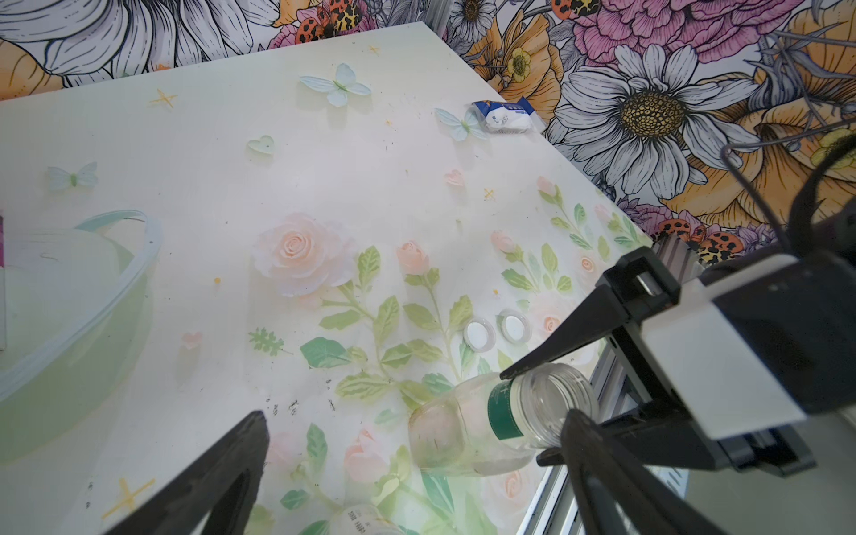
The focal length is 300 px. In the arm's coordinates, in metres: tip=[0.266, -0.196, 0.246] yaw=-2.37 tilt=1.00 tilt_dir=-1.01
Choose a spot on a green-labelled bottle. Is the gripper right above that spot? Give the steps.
Green-labelled bottle: at (486, 426)
Spot straight below the gripper: (343, 431)
Offset right in the image ~ 0.074 m
Offset up in the image ~ 0.002 m
Image right, in the arm's axes = (cos(yaw), sin(yaw)) = (cos(-2.37), sin(-2.37)) = (-0.717, -0.697)
Image up, in the arm's axes = (-sin(yaw), cos(yaw)) = (0.697, -0.717)
Move = offset right * image right + offset up * image up = 0.074 * (-0.717, -0.697) + 0.002 * (0.697, -0.717) = (-0.052, -0.053) m
New position = tip + move = (0.266, -0.196) + (-0.052, -0.053) = (0.214, -0.249) m
Length of the move = sqrt((-0.052)**2 + (-0.053)**2) = 0.074 m
Lined up (within 0.02 m)? 0.074 >= 0.02, so no
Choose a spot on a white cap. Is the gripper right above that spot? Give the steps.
White cap: at (479, 335)
Spot straight below the gripper: (343, 431)
Offset right in the image ~ 0.163 m
Offset up in the image ~ 0.104 m
Image right, in the arm's axes = (cos(yaw), sin(yaw)) = (cos(-2.37), sin(-2.37)) = (-0.717, -0.697)
Image up, in the arm's axes = (-sin(yaw), cos(yaw)) = (0.697, -0.717)
Move = offset right * image right + offset up * image up = 0.163 * (-0.717, -0.697) + 0.104 * (0.697, -0.717) = (-0.044, -0.188) m
New position = tip + move = (0.266, -0.196) + (-0.044, -0.188) = (0.222, -0.384) m
Length of the move = sqrt((-0.044)**2 + (-0.188)**2) = 0.193 m
Lined up (within 0.02 m)? 0.193 >= 0.02, so no
